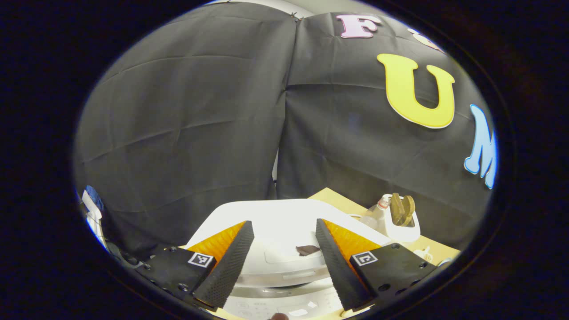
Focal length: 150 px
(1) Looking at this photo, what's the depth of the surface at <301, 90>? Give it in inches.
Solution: 24.5 inches
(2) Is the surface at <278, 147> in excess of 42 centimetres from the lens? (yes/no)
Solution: Yes
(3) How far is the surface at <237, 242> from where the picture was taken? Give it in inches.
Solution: 3.7 inches
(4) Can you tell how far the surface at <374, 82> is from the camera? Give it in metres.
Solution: 0.372 metres
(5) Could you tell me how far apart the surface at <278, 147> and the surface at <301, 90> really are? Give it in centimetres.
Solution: 37.7 centimetres
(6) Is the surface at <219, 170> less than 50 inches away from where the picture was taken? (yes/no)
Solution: Yes
